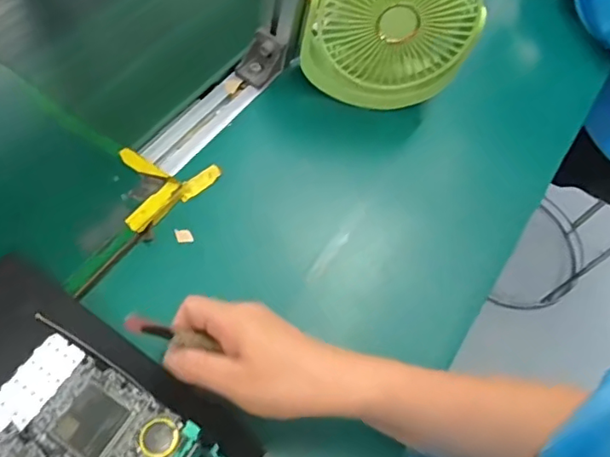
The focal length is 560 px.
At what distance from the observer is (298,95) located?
622mm

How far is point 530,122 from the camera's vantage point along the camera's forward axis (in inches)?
27.75

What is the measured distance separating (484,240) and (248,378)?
1.163 feet

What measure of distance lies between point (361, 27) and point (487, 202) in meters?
0.240

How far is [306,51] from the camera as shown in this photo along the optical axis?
22.21 inches

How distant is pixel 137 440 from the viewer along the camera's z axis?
0.355 metres

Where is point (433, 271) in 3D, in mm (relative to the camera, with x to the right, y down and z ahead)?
(143, 48, 644)

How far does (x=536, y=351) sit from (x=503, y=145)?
3.610 ft

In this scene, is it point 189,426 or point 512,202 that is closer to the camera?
point 189,426

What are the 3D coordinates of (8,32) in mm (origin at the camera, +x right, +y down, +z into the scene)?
(-382, -252, 679)

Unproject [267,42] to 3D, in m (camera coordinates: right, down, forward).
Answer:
(-0.041, -0.197, 0.582)

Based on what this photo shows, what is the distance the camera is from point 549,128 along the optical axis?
2.212ft

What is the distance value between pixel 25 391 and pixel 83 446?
6.2cm

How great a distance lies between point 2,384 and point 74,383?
52 millimetres

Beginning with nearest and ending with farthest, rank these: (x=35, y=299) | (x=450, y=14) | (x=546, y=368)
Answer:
(x=35, y=299) < (x=450, y=14) < (x=546, y=368)

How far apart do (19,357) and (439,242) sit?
17.60 inches

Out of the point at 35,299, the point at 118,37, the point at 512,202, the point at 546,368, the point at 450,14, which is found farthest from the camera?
the point at 546,368

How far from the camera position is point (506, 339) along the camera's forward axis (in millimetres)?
1588

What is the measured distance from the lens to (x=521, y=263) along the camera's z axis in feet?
5.381

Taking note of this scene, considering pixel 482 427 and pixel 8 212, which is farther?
pixel 8 212

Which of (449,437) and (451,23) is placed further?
(451,23)

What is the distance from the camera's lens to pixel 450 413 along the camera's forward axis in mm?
380

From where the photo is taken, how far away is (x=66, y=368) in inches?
15.08
